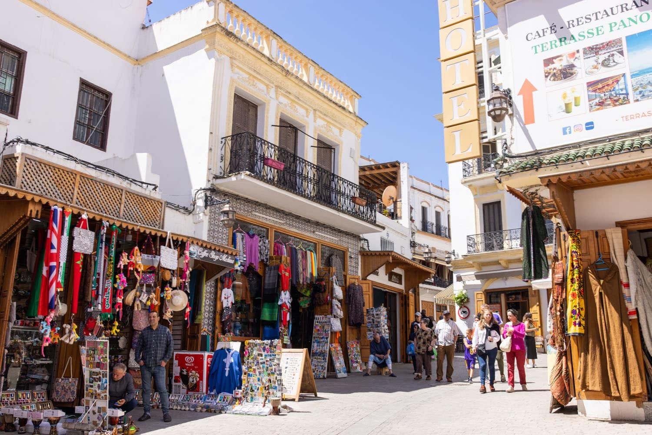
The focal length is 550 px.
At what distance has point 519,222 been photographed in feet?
79.2

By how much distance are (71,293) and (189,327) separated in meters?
3.20

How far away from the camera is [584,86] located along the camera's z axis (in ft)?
28.5

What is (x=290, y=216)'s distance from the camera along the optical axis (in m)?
15.1

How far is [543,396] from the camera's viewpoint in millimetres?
10062

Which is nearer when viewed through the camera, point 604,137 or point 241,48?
point 604,137

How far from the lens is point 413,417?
8.41 m

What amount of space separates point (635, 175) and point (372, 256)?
10.5 m

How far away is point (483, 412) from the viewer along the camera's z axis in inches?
338

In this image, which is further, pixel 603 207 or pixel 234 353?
pixel 234 353

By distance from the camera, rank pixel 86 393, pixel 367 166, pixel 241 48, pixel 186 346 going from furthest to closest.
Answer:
pixel 367 166 > pixel 241 48 > pixel 186 346 > pixel 86 393

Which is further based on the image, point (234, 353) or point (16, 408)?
point (234, 353)

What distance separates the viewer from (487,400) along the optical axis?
985cm

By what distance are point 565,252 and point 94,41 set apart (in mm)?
11368

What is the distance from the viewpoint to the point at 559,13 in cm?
923

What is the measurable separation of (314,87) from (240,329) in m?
7.71

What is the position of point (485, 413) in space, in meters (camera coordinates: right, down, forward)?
(2.47, 3.03, 8.50)

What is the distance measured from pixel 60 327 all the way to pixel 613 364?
8438 mm

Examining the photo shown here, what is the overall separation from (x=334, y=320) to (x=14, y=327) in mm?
8042

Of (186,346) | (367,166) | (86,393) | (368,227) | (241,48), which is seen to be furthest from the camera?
(367,166)

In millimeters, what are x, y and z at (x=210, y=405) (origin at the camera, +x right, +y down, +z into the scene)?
(-1933, 3130, 9172)

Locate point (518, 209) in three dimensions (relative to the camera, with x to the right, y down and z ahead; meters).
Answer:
(8.53, -0.34, 24.33)

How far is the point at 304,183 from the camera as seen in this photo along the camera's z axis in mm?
15391
